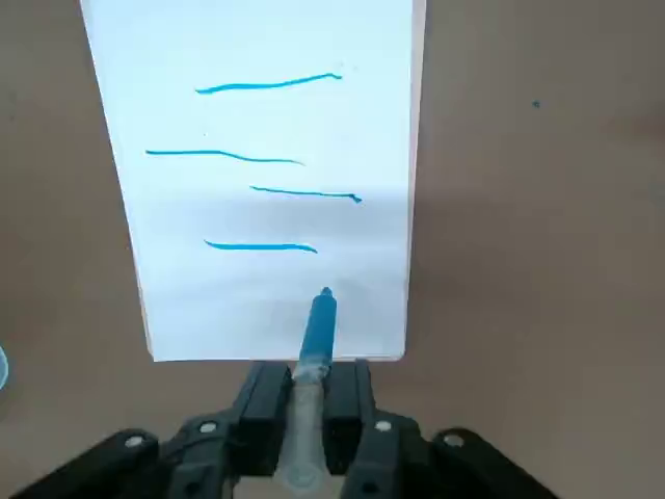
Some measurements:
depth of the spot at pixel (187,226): 31 cm
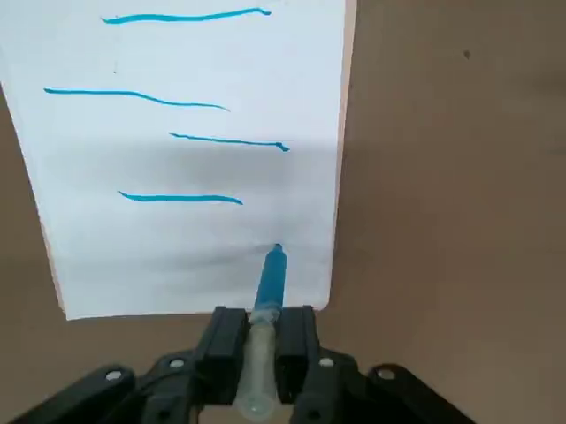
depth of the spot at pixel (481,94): 25 cm
